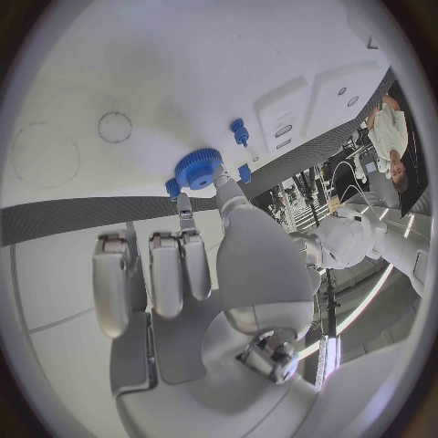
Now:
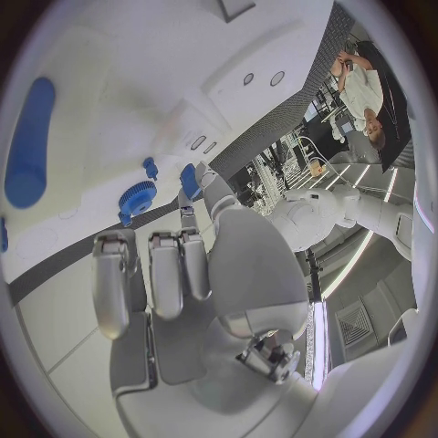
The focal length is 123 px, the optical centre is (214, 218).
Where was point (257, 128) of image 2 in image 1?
[312, 144]
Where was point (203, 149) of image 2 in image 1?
[280, 141]
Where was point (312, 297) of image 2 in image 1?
[327, 332]
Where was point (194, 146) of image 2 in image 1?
[279, 133]
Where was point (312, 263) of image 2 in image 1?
[330, 297]
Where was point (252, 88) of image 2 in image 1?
[339, 100]
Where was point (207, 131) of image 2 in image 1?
[296, 122]
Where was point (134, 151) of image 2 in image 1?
[244, 94]
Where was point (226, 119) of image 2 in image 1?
[310, 120]
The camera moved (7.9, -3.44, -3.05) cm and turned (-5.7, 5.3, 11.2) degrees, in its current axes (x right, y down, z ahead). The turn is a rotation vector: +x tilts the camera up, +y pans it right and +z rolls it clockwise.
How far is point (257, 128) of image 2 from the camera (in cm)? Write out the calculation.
In image 1: (312, 144)
Lens distortion: too large to triangulate
Depth: about 25.7 cm
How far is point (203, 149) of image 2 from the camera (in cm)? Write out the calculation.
In image 1: (280, 141)
Lens distortion: too large to triangulate
Depth: about 17.7 cm
